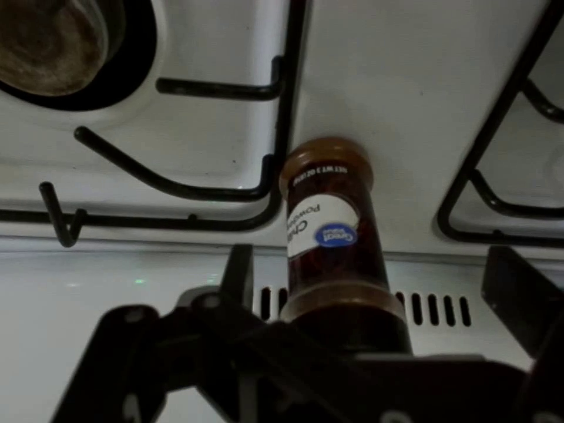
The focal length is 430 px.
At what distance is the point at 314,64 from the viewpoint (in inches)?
7.68

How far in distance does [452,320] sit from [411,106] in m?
0.146

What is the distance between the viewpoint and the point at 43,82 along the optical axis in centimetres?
20.0

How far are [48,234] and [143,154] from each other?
8.2 centimetres

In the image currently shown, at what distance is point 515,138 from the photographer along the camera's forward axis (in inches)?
9.29

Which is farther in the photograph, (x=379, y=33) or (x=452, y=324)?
(x=452, y=324)

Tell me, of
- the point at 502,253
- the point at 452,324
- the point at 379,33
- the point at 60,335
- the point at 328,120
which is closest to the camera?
the point at 502,253

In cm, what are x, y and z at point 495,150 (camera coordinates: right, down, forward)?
(11.9, -3.4, 24.1)

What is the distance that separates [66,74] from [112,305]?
5.33 inches

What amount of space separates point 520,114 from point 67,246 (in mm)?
251

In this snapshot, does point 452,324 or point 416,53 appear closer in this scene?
point 416,53

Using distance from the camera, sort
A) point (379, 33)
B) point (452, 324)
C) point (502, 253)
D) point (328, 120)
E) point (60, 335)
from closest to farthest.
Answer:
1. point (502, 253)
2. point (379, 33)
3. point (328, 120)
4. point (60, 335)
5. point (452, 324)

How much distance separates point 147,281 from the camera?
270 millimetres

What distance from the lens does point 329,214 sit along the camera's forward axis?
184 millimetres

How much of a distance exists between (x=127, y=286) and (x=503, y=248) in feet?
0.697

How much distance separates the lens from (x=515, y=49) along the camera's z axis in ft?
0.636

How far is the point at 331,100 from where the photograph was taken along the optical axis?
20.7 cm

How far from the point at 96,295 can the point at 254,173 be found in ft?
0.401

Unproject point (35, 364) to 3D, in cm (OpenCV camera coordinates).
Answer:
(-13.8, 8.6, 24.3)

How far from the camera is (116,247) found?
0.277 meters

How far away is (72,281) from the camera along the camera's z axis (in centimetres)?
26.7

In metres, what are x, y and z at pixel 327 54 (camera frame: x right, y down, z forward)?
(0.020, -0.070, 0.193)

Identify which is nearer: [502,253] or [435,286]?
[502,253]
